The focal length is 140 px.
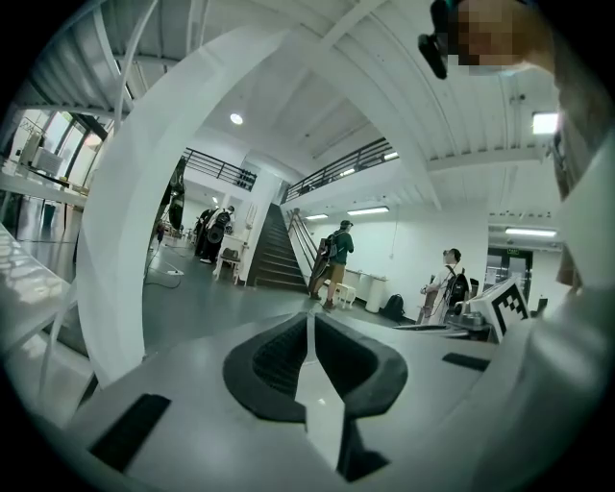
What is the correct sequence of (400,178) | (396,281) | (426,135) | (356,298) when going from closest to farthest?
(426,135)
(400,178)
(396,281)
(356,298)

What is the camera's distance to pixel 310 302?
2.468 m

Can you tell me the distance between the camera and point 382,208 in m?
2.881

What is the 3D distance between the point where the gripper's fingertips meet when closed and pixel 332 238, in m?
2.431

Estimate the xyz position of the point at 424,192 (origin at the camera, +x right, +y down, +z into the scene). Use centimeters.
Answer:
(222.2, -101.8, 228.9)

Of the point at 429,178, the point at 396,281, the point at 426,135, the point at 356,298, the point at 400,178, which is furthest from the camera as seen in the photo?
the point at 356,298

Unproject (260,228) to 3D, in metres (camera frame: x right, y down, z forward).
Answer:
(-0.825, -0.288, 2.381)

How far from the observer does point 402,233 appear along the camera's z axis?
9.611ft

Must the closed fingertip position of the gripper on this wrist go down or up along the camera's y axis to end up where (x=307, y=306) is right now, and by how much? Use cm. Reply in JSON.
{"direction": "down", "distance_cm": 92.5}

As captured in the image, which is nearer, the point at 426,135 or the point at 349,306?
the point at 426,135

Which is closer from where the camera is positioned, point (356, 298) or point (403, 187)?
point (403, 187)

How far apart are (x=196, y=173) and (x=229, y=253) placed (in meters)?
4.662

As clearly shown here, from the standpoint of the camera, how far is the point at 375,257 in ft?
10.917

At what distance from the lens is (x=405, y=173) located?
6.418ft

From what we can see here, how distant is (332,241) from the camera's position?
246.8 cm

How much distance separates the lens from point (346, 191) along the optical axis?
306.9cm

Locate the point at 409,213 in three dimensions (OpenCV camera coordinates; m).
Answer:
(2.269, -0.710, 2.863)

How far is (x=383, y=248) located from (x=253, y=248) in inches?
111.87

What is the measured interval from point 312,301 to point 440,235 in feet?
9.109

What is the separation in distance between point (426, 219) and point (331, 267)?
2.271 m

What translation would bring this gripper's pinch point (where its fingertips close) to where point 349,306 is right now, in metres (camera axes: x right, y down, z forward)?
(0.803, 1.191, 2.659)

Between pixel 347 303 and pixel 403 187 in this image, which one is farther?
pixel 347 303

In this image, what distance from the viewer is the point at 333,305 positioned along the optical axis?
2.533m

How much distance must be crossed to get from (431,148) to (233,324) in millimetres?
3084

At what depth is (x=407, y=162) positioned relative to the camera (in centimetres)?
154.7

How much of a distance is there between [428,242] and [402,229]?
665mm

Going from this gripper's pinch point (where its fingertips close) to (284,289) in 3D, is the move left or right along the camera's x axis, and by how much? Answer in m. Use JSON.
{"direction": "left", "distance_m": 0.501}
